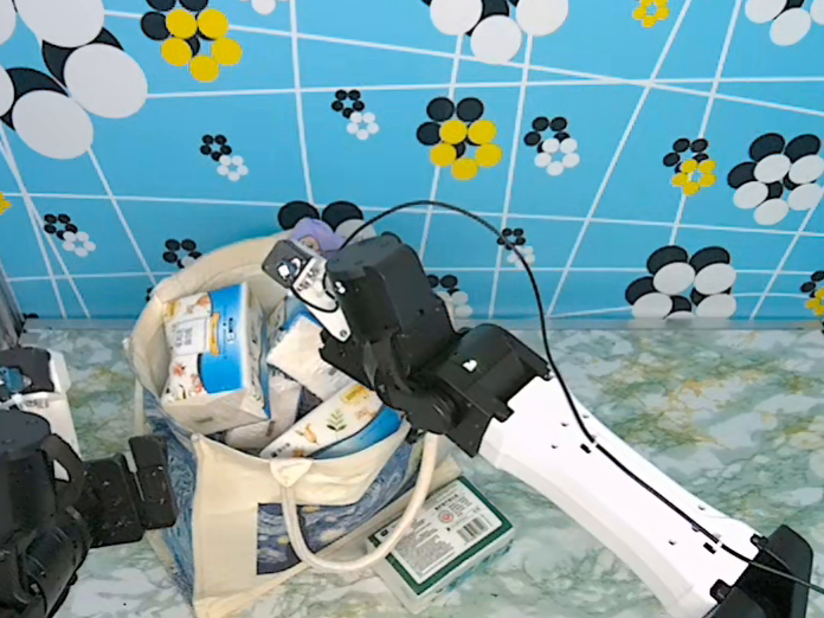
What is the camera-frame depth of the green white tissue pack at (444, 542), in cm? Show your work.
Real size ≈ 14.4 cm
Opposite edges: (399, 586), (488, 497)
Apparent size = √((488 − 399)² + (586 − 497)²) = 126 px
Focal length ≈ 870 px
Depth = focal length × real size ÷ apparent size = 870 × 14.4 ÷ 126 = 99.4 cm
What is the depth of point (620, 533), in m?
0.558
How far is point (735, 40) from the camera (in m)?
0.956
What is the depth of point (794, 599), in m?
0.546
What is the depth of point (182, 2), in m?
0.925
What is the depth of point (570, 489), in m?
0.570
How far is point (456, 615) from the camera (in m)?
0.953
